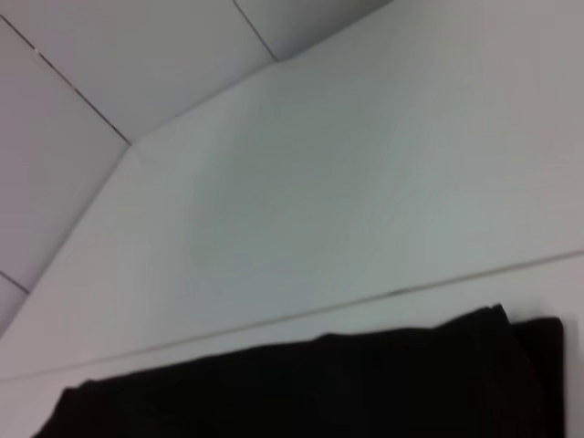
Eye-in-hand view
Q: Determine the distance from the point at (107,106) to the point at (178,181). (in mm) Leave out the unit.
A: 361
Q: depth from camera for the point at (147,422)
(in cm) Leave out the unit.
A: 47.2
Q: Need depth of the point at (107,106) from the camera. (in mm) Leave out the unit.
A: 1124
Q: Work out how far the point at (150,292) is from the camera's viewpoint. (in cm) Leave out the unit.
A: 67.1
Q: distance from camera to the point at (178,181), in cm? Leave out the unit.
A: 87.3
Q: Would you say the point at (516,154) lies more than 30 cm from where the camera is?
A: yes
